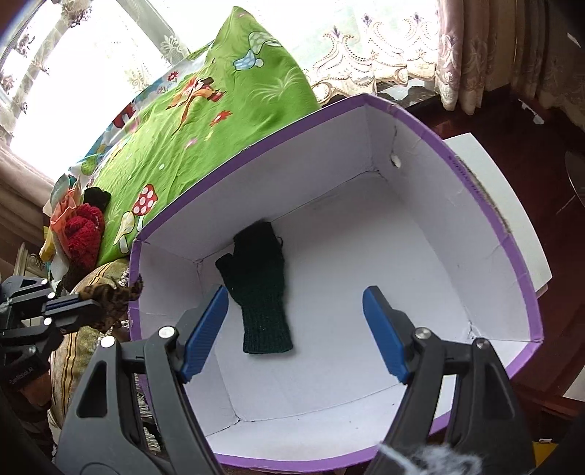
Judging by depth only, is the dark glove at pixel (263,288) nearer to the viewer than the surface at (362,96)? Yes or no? No.
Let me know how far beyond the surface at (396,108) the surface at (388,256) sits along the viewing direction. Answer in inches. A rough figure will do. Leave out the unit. 3
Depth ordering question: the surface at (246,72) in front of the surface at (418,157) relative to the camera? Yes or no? No.
